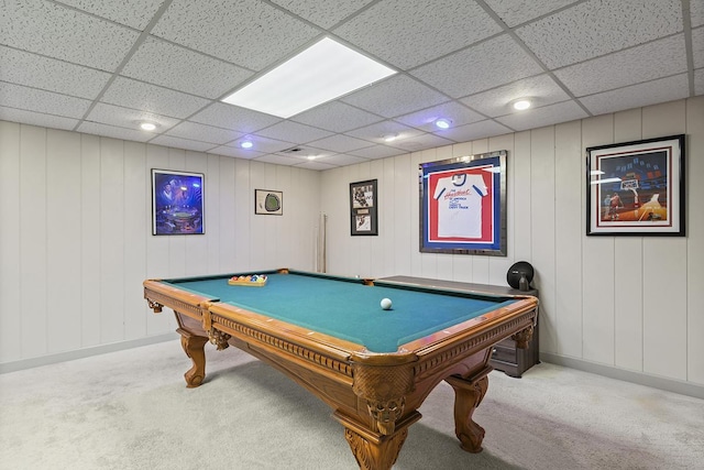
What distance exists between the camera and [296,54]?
2.09 metres

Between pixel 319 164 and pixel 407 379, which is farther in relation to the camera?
pixel 319 164

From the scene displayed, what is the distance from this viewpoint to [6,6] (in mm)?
1584

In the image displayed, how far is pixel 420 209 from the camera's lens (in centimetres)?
448

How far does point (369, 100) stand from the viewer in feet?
9.11

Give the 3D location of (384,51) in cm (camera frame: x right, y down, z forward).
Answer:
(19, -105, 202)

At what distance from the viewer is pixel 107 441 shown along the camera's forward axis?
215cm

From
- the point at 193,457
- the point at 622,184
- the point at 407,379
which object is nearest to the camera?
the point at 407,379

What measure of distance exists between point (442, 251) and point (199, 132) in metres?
3.03

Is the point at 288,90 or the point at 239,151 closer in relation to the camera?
the point at 288,90

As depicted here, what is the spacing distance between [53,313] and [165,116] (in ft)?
7.61

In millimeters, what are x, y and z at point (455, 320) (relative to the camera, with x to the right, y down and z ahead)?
(505, 417, 1715)

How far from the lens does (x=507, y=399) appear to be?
8.94ft

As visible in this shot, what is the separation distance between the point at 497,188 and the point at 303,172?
3.13 meters

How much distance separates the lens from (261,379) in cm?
310

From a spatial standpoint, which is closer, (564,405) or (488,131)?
(564,405)

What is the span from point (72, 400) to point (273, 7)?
312cm

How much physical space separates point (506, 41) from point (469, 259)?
2559mm

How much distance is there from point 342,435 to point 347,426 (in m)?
0.93

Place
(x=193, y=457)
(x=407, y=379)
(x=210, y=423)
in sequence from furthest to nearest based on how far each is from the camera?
(x=210, y=423) → (x=193, y=457) → (x=407, y=379)

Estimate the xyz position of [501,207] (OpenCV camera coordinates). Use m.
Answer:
(1.60, -0.30, 3.79)

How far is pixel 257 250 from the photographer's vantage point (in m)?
5.20

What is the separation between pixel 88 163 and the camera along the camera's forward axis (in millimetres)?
3781
